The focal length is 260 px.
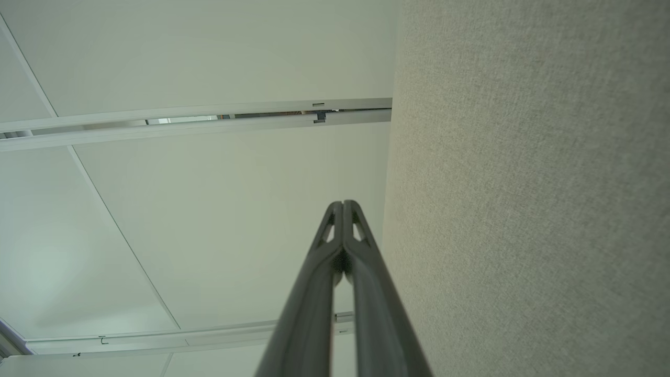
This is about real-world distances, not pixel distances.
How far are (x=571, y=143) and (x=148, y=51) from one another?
34.60 inches

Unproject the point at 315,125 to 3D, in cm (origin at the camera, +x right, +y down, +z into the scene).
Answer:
(-6.0, -19.4, 80.8)

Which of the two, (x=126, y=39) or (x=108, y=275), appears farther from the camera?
(x=108, y=275)

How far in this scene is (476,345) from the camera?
0.22m

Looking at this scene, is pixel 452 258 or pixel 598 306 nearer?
pixel 598 306

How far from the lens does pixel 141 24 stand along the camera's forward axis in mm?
630

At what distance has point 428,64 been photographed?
0.28m

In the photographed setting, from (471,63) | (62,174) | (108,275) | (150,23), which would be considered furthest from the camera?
(108,275)

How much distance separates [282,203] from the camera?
3.063 feet

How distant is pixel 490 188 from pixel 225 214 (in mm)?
890

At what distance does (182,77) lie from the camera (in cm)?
70.5

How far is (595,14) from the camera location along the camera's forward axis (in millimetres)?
113

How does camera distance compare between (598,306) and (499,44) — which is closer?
(598,306)

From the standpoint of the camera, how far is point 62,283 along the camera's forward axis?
0.95 m

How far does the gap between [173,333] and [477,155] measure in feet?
4.78

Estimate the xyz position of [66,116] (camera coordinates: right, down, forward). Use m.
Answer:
(-0.794, -0.211, 0.728)

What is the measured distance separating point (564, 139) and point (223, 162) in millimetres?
845

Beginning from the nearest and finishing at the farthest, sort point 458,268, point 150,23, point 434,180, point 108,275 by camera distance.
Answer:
point 458,268
point 434,180
point 150,23
point 108,275

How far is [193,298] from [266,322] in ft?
1.14

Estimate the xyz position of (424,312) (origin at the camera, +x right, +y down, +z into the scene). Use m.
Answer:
(0.115, 0.160, 0.327)

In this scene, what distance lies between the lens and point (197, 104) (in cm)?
74.4

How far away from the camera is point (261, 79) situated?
0.73m

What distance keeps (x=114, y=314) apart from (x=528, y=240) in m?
1.49
